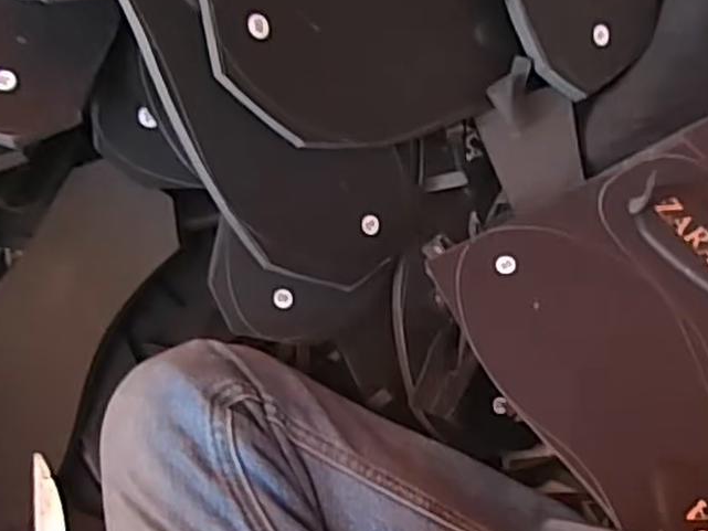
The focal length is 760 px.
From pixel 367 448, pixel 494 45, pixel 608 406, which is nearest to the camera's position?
pixel 608 406

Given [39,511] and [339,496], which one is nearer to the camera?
[339,496]

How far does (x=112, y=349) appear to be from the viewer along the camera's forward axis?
505mm

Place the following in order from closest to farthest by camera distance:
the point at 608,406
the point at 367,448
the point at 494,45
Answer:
the point at 608,406 → the point at 367,448 → the point at 494,45

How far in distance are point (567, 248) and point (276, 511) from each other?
0.209 metres

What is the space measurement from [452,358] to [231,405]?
0.454ft

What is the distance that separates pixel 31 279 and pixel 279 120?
7.86 inches

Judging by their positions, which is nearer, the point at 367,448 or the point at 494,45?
the point at 367,448

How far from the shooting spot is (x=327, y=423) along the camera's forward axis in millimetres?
410

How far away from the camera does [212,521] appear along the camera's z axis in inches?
14.37

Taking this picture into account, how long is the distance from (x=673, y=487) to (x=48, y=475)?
1.251 ft

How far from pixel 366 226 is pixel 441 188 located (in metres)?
0.057

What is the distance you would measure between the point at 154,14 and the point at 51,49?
0.067 meters

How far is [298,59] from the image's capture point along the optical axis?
40.8 centimetres

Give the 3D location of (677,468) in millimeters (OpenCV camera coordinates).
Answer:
(154, 97, 337)

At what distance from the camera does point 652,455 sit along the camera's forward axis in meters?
0.345

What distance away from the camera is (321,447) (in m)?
0.399

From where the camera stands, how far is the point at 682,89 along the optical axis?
0.446 m

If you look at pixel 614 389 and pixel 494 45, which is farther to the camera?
pixel 494 45

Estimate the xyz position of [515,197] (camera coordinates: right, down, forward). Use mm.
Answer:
(99, -38, 460)

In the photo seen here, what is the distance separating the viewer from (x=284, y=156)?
1.350 ft

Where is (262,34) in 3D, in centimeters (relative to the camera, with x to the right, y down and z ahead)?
(-4.3, -10.9, 39.6)

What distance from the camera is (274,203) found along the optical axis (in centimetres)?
41.4
